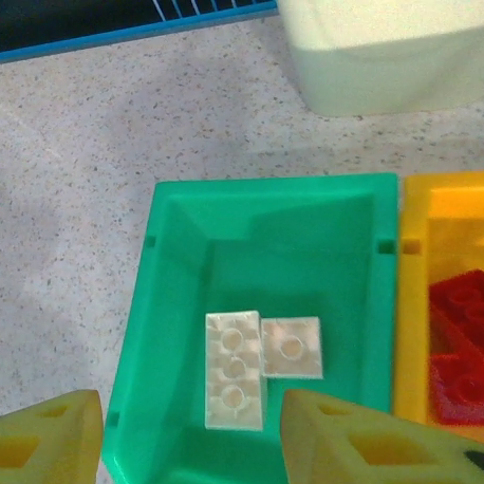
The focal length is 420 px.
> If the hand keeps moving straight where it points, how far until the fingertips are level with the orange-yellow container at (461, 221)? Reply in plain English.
The forward distance from the fingertips along the tool axis to the orange-yellow container at (461, 221) is 10.5 centimetres.
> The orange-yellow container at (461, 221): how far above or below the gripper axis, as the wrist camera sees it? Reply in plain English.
The up/down offset of the orange-yellow container at (461, 221) from the tool axis, in the gripper's frame, is 0.5 centimetres up.
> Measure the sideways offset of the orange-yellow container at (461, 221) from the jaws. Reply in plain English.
Measured left/right from the fingertips, the orange-yellow container at (461, 221) sits 12.3 centimetres right.
